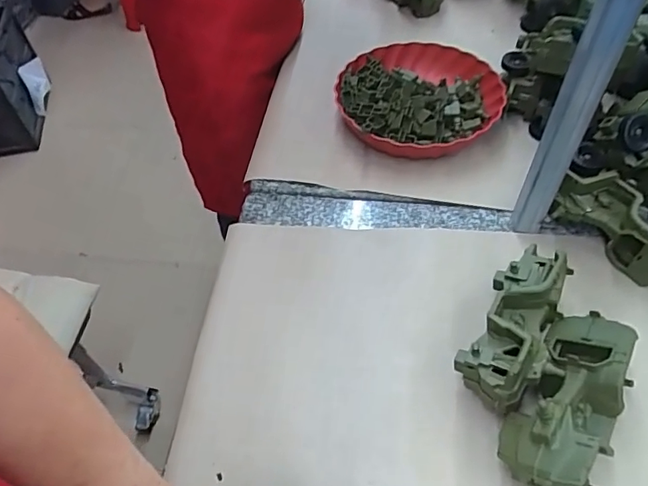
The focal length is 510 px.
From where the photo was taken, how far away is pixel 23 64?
1997 millimetres

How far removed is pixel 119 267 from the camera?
5.265 ft

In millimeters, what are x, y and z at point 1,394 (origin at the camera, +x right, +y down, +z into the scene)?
(-180, 84, 284)

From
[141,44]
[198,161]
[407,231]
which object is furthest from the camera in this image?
[141,44]

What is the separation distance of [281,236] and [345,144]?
195 mm

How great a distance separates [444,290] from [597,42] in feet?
0.960

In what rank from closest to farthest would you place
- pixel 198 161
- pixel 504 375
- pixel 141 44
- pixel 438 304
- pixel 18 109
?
1. pixel 504 375
2. pixel 438 304
3. pixel 198 161
4. pixel 18 109
5. pixel 141 44

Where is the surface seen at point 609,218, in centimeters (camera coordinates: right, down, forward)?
(33.5, -2.8, 59.8)

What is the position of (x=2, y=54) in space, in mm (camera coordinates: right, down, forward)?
(-1225, -721, 1947)

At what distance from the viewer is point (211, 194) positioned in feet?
3.285

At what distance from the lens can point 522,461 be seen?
432 mm

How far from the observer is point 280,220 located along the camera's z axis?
0.676m

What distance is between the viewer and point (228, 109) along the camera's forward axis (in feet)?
2.929

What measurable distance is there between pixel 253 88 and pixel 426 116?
0.304 metres

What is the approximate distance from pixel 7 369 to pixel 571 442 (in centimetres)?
41.4

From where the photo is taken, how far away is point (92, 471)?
0.314m

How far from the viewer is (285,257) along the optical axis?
0.660m

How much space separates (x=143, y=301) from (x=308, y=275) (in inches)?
44.93

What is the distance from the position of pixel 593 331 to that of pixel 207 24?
2.202ft

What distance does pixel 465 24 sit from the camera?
1005 millimetres

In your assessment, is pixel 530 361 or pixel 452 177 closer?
pixel 530 361

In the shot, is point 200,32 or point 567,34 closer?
point 567,34

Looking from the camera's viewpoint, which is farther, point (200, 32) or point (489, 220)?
point (200, 32)
